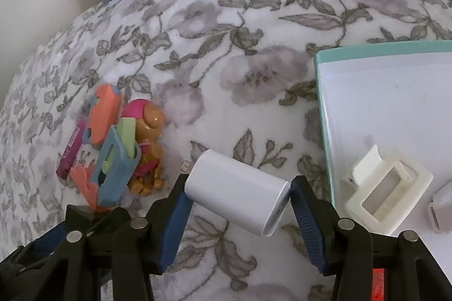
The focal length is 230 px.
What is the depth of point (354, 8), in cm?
19.6
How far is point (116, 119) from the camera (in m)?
0.221
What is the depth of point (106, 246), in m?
0.065
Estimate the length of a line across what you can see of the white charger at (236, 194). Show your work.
True size ≈ 2.6 cm
Edge pixels: (225, 219), (249, 165)
Size in the image = √((249 − 225)² + (219 − 165)²) = 59 px
